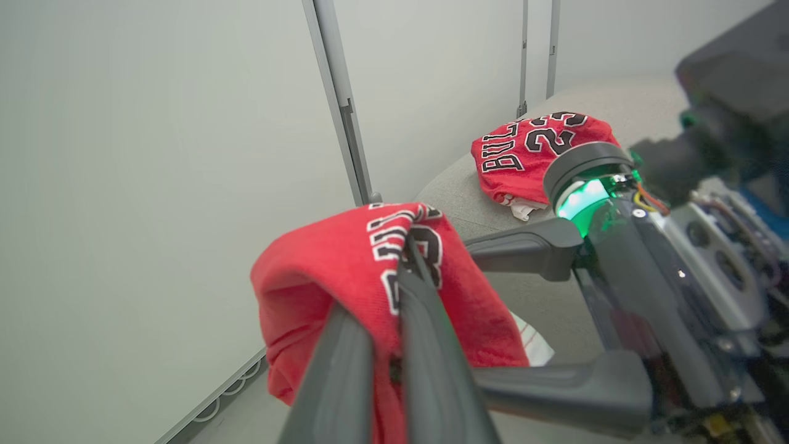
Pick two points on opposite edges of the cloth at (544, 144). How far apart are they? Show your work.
Physical size: about 17.7 cm
Edge pixels: (486, 193), (581, 114)
Size in the image = sqrt((581 - 486)^2 + (193 - 114)^2) = 124 px
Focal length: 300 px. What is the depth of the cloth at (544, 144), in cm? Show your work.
Distance from the camera = focal length * physical size / size in the image = 300 * 17.7 / 124 = 42.8 cm
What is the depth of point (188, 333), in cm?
53.8
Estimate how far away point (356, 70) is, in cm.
70.7
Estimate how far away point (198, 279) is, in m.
0.53
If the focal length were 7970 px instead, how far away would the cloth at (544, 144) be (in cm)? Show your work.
Distance from the camera = focal length * physical size / size in the image = 7970 * 17.7 / 124 = 1137.7 cm
